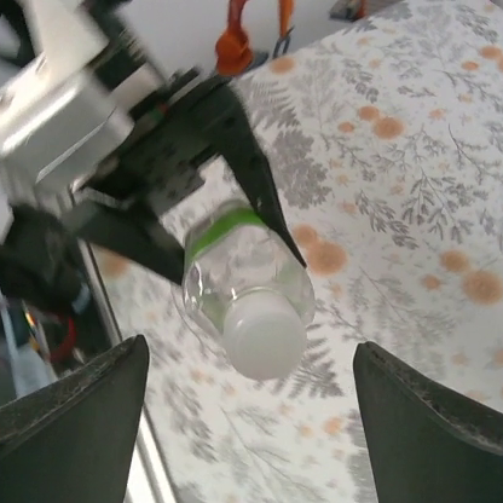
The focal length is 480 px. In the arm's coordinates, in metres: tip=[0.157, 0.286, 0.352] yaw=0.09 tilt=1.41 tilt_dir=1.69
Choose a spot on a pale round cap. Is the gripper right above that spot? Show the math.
Pale round cap: pixel (265, 333)
Going straight down, the gripper lands at: (317, 496)
Gap right in the picture ≈ 0.000 m
Gap up in the picture ≈ 0.019 m
Picture right, in the arm's axes = (cos(yaw), sin(yaw)) = (cos(0.09), sin(0.09)) = (0.996, 0.090)
Picture up, in the arm's axes = (-sin(yaw), cos(yaw)) = (-0.090, 0.996)
Move = gap right × picture right + gap up × picture up = 0.000 × (0.996, 0.090) + 0.019 × (-0.090, 0.996) = (-0.002, 0.019) m
New position = tip + move = (0.157, 0.286) + (-0.002, 0.019) = (0.155, 0.305) m
Distance to move = √((-0.002)² + 0.019²) = 0.019 m
Lined up (within 0.02 m)? 0.019 < 0.02, so yes
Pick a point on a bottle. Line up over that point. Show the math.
Bottle: pixel (248, 293)
Going straight down, the gripper lands at: (317, 496)
Gap right in the picture ≈ -0.009 m
Gap up in the picture ≈ 0.043 m
Picture right, in the arm's axes = (cos(yaw), sin(yaw)) = (cos(0.09), sin(0.09)) = (0.996, 0.090)
Picture up, in the arm's axes = (-sin(yaw), cos(yaw)) = (-0.090, 0.996)
Move = gap right × picture right + gap up × picture up = -0.009 × (0.996, 0.090) + 0.043 × (-0.090, 0.996) = (-0.013, 0.042) m
New position = tip + move = (0.157, 0.286) + (-0.013, 0.042) = (0.144, 0.328) m
Distance to move = √((-0.013)² + 0.042²) = 0.044 m
Lined up before moving (within 0.02 m)? 0.044 ≥ 0.02, so no
